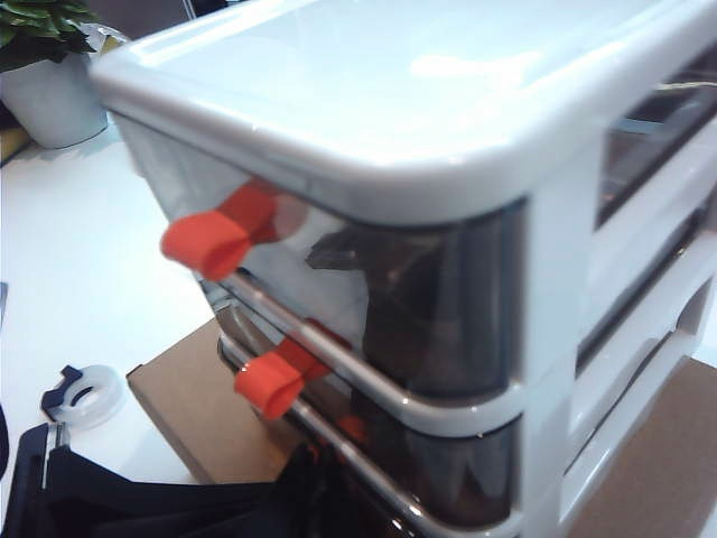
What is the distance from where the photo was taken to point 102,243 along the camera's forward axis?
0.559 meters

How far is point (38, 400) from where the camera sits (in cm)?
38.7

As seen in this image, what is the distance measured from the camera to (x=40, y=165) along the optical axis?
2.554 feet

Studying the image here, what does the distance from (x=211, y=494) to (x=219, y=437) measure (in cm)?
6.1

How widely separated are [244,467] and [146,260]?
362mm

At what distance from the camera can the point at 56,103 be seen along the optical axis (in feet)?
2.533

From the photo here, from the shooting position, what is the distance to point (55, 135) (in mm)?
806

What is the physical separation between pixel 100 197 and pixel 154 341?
1.056 ft

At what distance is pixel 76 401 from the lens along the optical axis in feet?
1.225

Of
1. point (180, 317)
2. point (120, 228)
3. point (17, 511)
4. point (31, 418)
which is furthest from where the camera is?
point (120, 228)

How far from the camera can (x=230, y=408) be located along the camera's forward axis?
0.236 metres

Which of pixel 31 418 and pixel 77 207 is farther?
pixel 77 207

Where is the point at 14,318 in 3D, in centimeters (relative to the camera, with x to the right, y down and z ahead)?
(-32.7, 4.8, 47.6)

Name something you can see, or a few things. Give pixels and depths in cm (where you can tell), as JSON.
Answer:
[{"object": "table", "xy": [78, 269], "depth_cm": 52.5}, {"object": "transparent tape", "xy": [90, 395]}, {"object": "drawer", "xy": [427, 101]}, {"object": "potted plant", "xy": [44, 56], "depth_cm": 71.4}, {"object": "box", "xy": [191, 415], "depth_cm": 23.8}]

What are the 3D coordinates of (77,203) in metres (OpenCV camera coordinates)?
(-0.363, -0.081, 0.647)

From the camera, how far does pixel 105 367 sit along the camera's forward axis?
39.3 cm

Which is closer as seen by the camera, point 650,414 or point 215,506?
point 215,506

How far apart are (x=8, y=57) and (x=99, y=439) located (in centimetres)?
60.4
